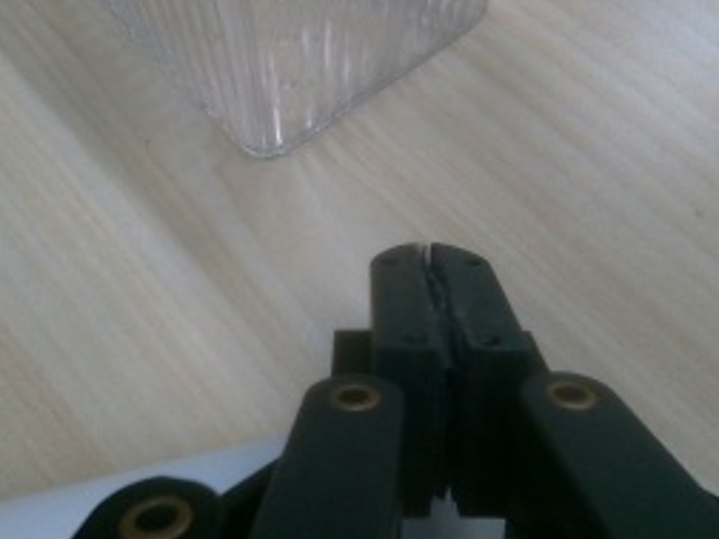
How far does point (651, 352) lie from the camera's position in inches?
5.09

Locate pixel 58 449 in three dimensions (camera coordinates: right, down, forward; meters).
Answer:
(-0.055, 0.033, 0.114)

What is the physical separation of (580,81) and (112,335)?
12.6 centimetres

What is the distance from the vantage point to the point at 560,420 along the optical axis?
66mm

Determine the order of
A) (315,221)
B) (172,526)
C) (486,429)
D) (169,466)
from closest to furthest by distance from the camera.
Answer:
(172,526), (486,429), (169,466), (315,221)

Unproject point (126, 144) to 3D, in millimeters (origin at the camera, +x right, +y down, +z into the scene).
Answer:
(-52, -28, 140)

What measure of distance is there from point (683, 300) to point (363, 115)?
0.083 m

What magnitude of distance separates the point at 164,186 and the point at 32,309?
0.119 feet

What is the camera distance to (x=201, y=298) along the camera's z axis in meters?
0.127

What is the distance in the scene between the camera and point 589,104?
154 millimetres

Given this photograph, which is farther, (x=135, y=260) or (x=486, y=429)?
(x=135, y=260)

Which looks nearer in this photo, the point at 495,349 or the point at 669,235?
the point at 495,349

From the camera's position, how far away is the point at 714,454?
0.400 feet

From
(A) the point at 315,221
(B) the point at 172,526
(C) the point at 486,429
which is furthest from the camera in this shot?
(A) the point at 315,221

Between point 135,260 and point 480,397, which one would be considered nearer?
point 480,397

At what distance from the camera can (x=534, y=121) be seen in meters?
0.150

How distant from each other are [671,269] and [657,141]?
0.035 metres

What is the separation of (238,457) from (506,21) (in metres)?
0.128

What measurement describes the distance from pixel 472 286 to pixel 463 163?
0.204ft

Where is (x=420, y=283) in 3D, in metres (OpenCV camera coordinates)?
(0.009, 0.002, 0.091)

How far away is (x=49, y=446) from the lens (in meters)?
0.114

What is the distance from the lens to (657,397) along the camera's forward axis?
0.126 metres

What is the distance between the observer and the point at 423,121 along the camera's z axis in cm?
14.8
